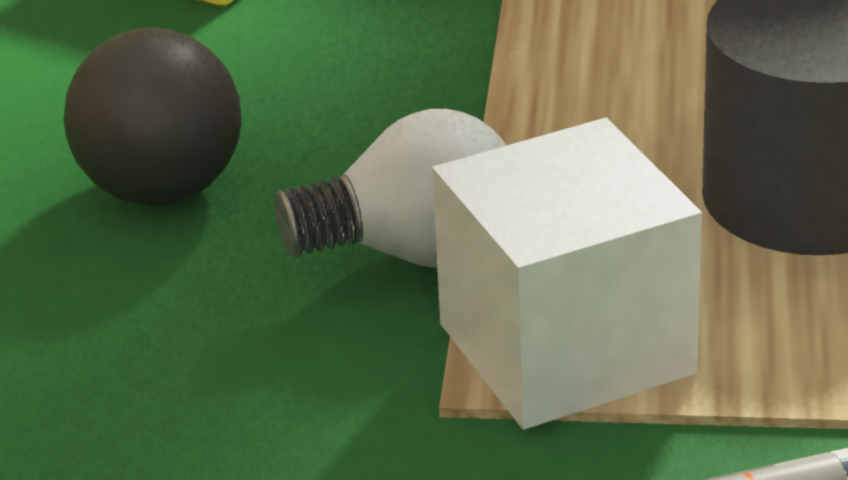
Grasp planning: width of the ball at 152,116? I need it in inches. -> 1.7 inches
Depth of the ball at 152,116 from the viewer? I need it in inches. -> 22.6 inches
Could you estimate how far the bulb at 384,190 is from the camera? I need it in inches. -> 21.7 inches
